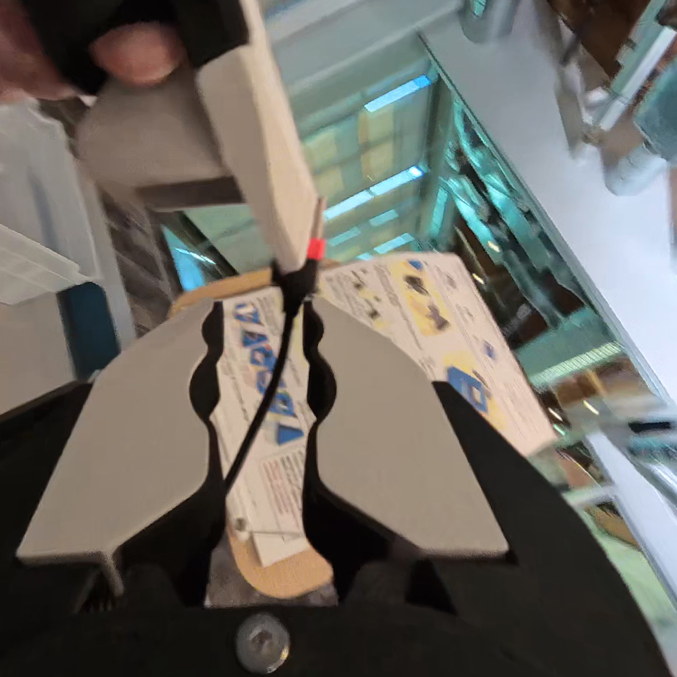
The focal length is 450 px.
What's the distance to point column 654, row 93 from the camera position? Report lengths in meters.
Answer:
approx. 2.301 meters
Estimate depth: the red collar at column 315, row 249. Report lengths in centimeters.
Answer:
approx. 13.1 centimeters
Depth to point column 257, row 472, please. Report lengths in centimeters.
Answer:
approx. 45.7 centimeters
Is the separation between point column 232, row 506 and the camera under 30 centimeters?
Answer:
nope
